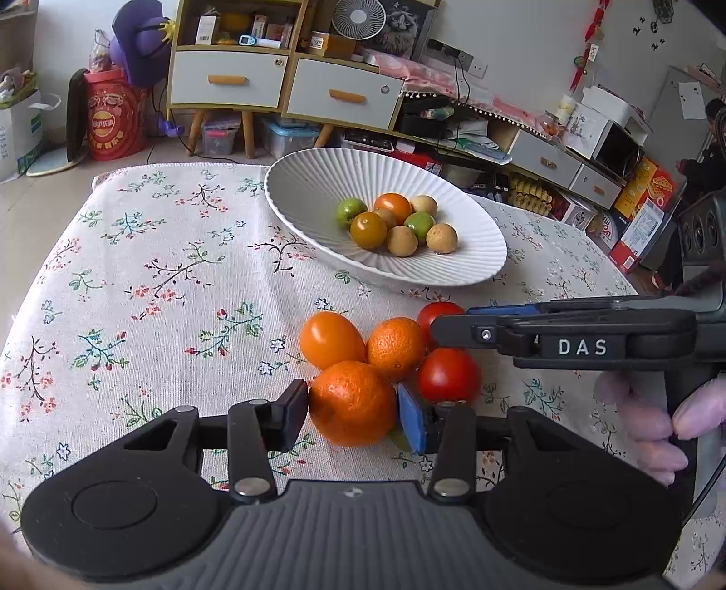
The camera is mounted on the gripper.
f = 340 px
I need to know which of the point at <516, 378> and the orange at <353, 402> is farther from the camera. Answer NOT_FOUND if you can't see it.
The point at <516, 378>

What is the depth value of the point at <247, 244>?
246 millimeters

